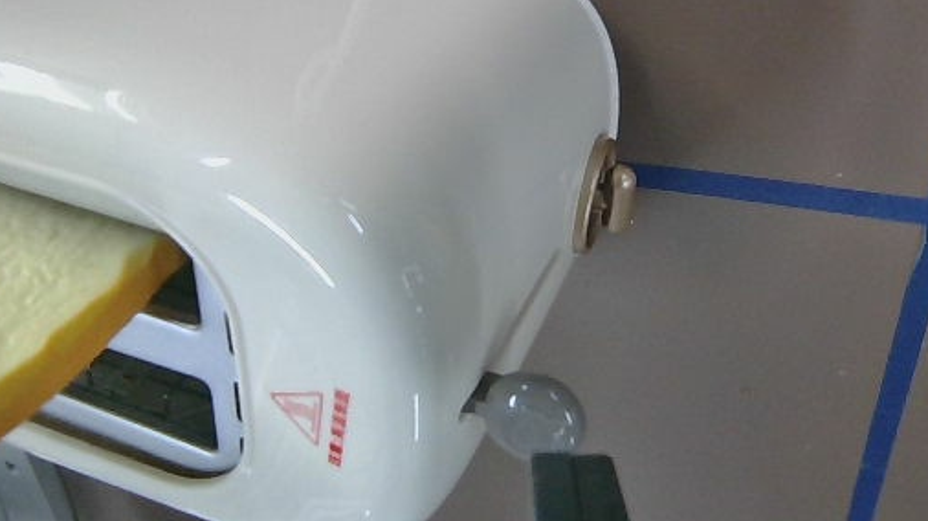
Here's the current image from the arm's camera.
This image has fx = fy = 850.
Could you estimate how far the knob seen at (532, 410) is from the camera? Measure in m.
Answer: 0.192m
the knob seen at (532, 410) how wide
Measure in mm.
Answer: 26mm
